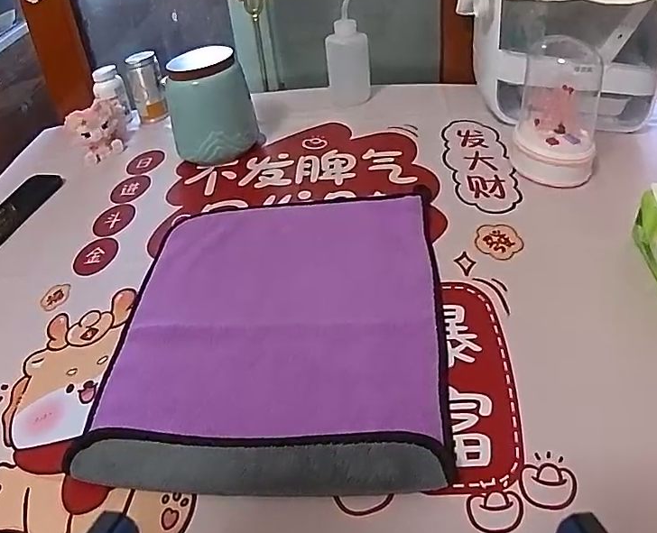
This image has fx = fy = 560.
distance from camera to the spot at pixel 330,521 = 0.345 m
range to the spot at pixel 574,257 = 0.522 m
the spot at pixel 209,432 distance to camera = 0.401 m
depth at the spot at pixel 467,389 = 0.416 m
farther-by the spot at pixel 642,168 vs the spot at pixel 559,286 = 0.152 m
